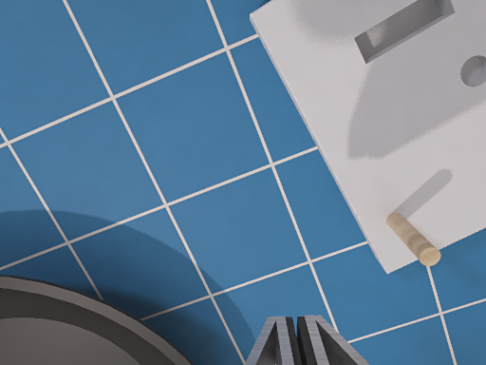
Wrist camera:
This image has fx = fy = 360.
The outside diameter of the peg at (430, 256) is 0.6 centimeters.
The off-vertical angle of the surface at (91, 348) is 90°.
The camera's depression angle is 72°.
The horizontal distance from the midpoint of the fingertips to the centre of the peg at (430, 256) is 4.2 centimeters.
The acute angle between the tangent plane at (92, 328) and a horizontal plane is 23°.
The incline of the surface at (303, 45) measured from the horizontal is 0°.
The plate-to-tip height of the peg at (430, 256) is 2.6 centimeters.
